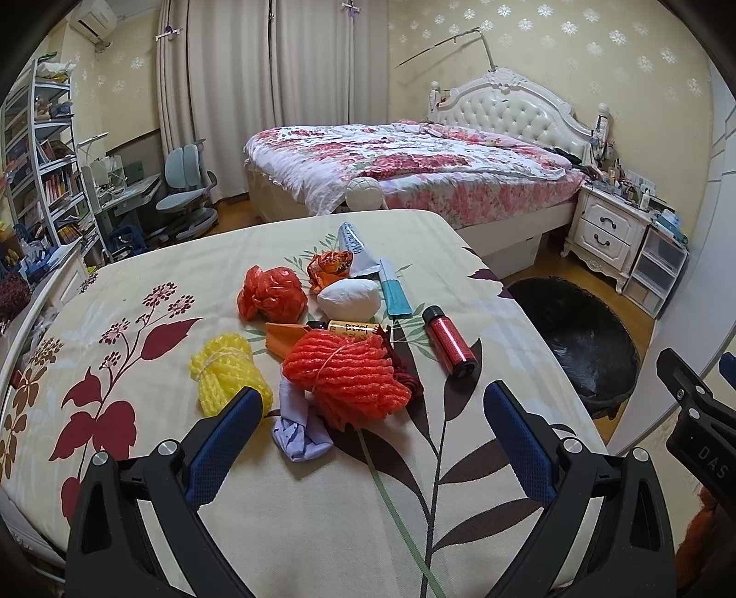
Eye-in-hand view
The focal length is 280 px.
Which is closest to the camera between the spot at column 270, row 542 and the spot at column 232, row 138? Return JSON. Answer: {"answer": "spot at column 270, row 542"}
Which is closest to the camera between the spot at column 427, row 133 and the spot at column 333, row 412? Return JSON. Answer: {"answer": "spot at column 333, row 412"}
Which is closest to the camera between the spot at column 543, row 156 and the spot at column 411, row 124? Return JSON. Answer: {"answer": "spot at column 543, row 156"}
